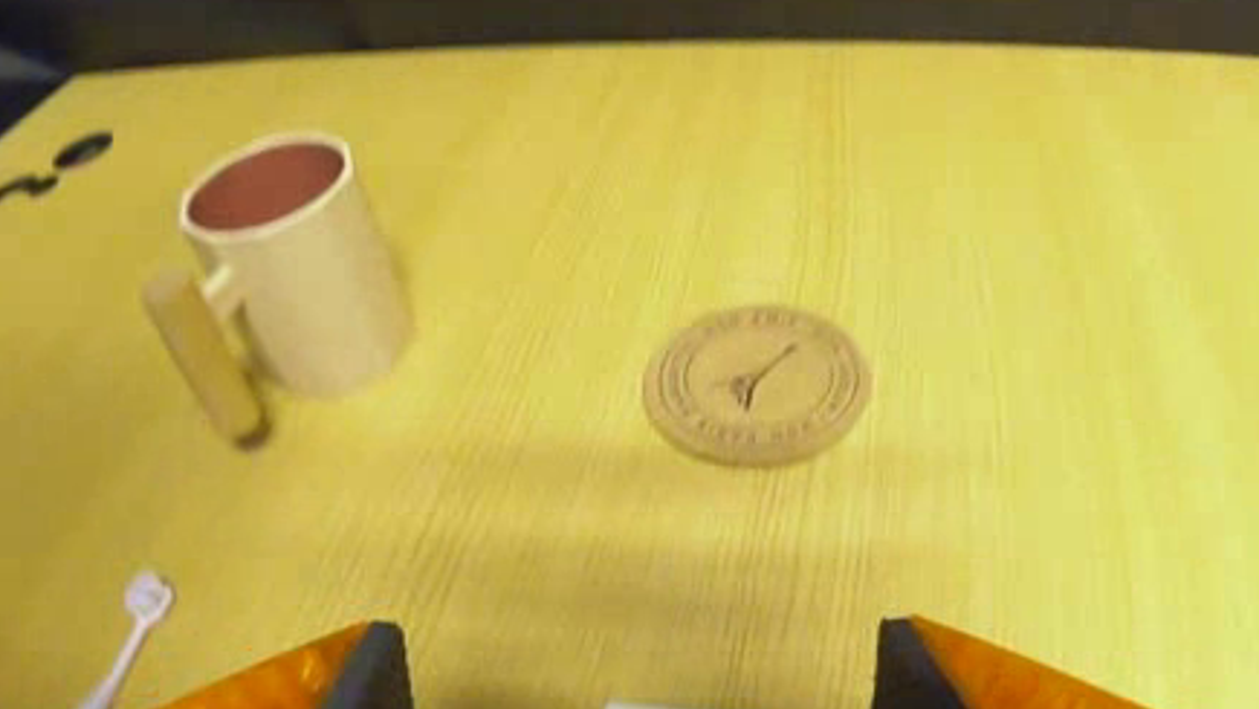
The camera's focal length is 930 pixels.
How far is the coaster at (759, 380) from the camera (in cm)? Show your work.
Real size ≈ 9.1 cm
Edge pixels: (643, 386), (866, 386)
Size in pixels = 866 - 643 = 223 px
Distance from the camera = focal length * real size / size in pixels = 930 * 9.1 / 223 = 38.0 cm
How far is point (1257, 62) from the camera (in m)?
0.529
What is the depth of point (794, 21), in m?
0.598
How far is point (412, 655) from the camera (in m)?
0.285
